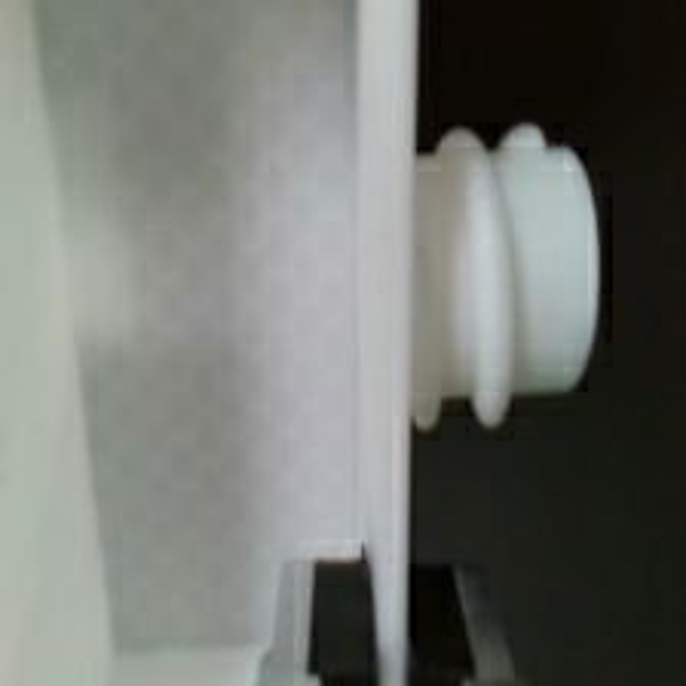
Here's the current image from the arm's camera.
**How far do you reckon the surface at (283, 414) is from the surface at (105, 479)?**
40 mm

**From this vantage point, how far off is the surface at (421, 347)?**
66 mm

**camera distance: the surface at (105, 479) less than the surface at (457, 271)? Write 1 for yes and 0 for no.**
0

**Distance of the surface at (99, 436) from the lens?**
106 mm

